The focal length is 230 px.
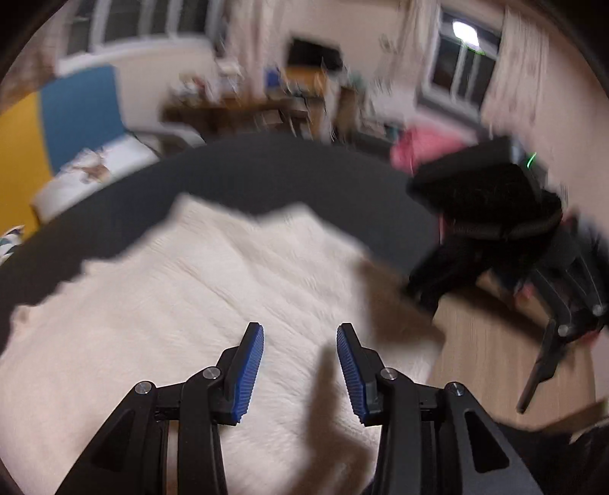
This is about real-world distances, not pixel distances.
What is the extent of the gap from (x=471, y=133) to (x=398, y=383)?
2999mm

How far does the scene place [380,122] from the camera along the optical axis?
218.0cm

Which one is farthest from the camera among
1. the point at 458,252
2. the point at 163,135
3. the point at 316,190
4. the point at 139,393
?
the point at 163,135

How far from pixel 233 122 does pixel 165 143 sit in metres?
0.459

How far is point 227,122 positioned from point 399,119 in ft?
6.752

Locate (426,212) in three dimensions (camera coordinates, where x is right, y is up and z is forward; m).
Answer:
(0.201, 0.085, 0.325)

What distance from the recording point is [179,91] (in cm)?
91.5

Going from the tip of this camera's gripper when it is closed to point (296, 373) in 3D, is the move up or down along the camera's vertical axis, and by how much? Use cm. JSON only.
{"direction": "down", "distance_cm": 3.0}

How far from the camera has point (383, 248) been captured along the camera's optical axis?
24.9 cm

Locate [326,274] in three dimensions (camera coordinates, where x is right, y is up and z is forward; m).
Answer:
(0.021, -0.007, 0.184)

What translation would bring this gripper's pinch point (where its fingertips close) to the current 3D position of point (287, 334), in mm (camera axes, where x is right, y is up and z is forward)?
(-8, -10, 21)

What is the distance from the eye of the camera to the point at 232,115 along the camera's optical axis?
0.956 meters

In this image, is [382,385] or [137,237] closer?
[382,385]

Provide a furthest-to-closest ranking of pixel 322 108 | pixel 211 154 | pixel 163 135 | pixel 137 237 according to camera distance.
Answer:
pixel 322 108 > pixel 163 135 > pixel 211 154 > pixel 137 237

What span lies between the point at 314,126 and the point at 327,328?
198.8 cm

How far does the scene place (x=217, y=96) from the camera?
870 mm

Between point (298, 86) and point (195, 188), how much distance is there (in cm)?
158.3

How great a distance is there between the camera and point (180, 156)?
0.369m

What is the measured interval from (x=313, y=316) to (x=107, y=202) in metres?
0.337

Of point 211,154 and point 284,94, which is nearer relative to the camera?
point 211,154

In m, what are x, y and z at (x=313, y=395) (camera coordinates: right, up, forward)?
(0.008, -0.075, 0.122)

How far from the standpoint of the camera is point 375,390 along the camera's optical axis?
75 millimetres

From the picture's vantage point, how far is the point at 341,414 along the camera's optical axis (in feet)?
0.371

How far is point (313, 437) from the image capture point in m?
0.105

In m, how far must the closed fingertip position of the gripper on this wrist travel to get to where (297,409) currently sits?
0.049

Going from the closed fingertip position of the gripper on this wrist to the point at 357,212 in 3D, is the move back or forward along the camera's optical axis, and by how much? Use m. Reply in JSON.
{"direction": "forward", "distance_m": 0.159}

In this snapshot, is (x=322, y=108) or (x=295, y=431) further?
(x=322, y=108)
